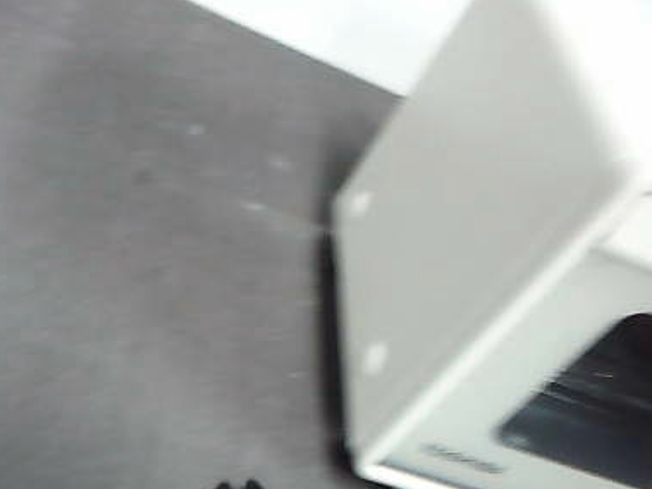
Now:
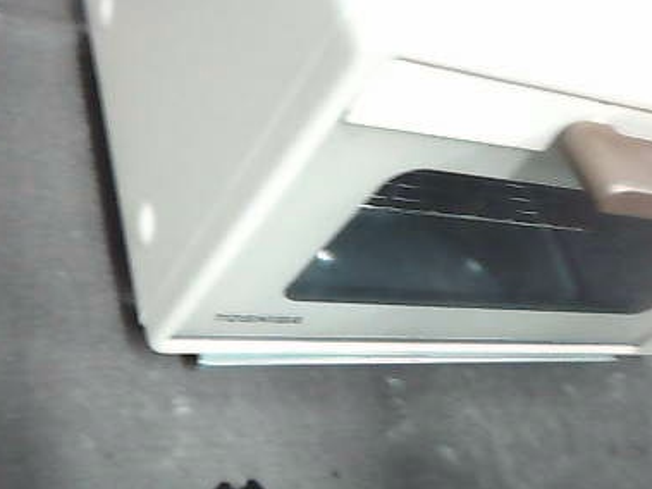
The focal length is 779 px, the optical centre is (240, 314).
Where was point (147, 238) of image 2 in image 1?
[373, 369]
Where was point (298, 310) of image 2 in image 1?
[504, 458]
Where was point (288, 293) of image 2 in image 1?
[499, 434]
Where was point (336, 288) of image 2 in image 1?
[546, 441]
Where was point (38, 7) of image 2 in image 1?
[292, 209]
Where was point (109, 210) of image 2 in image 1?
[326, 364]
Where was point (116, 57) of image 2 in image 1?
[358, 239]
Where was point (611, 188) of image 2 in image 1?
out of view
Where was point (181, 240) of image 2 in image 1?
[407, 367]
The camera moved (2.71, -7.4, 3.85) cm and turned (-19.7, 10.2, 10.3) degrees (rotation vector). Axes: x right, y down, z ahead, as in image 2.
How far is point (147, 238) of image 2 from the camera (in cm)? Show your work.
In image 1: (373, 369)
Lens distortion: small
Corrected for the turn = (373, 369) rotated by (19.7, -10.2, -10.3) degrees = (218, 85)
Shift in y = 85 - 238 = -153 px
Pixels from centre = 85 - 314 = -229 px
Depth = (focal length * move down - pixels from centre * move ahead) / shift = (779 * (-7.4) - (-229) * 3.85) / (-153) = (-5764.6 - (-881.65)) / (-153) = -4882.95 / (-153) = 31.9 cm
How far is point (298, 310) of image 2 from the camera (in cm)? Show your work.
In image 1: (504, 458)
Lens distortion: small
Corrected for the turn = (504, 458) rotated by (19.7, -10.2, -10.3) degrees = (354, 152)
Shift in y = 152 - 310 = -158 px
Pixels from centre = 152 - 314 = -162 px
Depth = (focal length * move down - pixels from centre * move ahead) / shift = (779 * (-7.4) - (-162) * 3.85) / (-158) = (-5764.6 - (-623.7)) / (-158) = -5140.9 / (-158) = 32.5 cm
